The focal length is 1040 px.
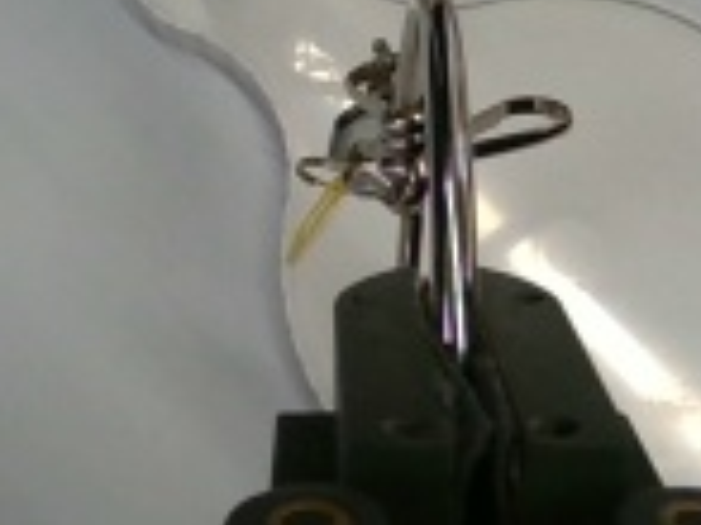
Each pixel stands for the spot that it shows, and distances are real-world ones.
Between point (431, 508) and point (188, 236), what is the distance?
0.254m

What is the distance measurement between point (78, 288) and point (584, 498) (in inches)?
10.43

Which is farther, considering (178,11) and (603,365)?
(178,11)

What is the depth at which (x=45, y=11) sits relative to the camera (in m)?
0.341

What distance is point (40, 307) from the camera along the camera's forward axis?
0.323m

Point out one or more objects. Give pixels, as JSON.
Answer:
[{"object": "metal key ring", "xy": [441, 174]}]

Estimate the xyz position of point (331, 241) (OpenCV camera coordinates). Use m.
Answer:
(-0.006, -0.006, 0.310)

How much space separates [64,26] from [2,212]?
6.4 cm

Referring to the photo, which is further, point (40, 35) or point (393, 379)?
point (40, 35)

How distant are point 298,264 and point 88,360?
72mm

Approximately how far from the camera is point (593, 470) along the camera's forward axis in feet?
0.260

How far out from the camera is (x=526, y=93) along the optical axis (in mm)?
317

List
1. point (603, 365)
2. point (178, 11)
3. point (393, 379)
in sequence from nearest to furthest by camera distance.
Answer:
1. point (393, 379)
2. point (603, 365)
3. point (178, 11)

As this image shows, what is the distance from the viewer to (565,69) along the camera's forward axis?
1.047 ft

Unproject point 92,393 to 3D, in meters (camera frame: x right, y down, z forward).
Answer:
(-0.079, 0.040, 0.317)

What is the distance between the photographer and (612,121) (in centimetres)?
31.5

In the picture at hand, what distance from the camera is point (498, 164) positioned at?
31.3 cm

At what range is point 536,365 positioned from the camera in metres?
0.092
